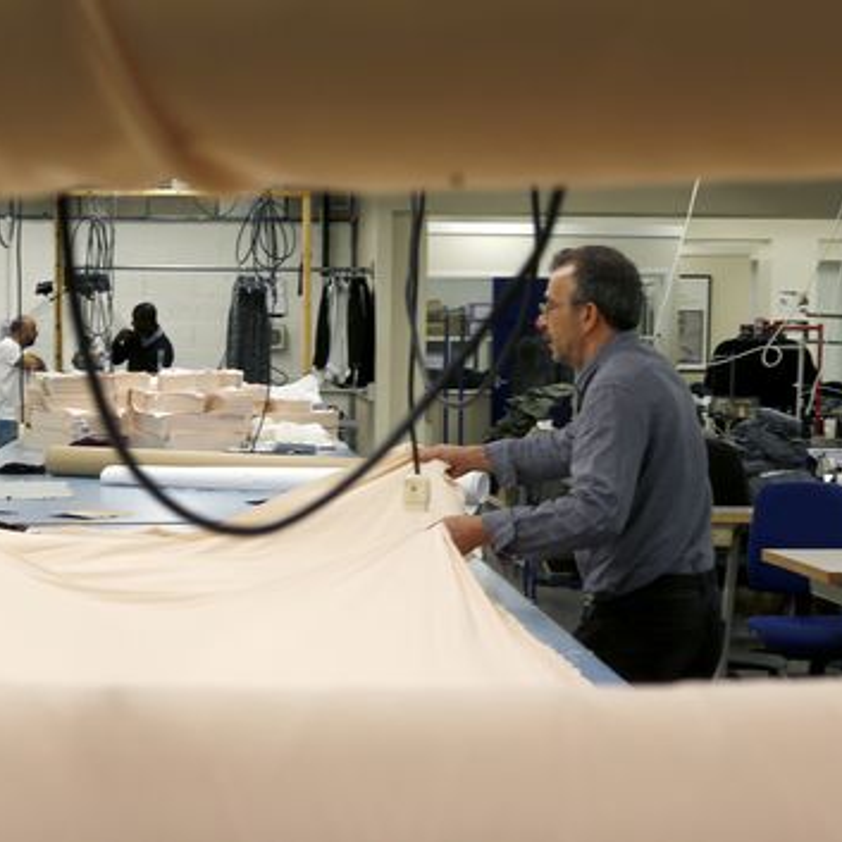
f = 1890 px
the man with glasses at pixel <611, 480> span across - 0.567 m.
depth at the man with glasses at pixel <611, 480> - 3.997 m.
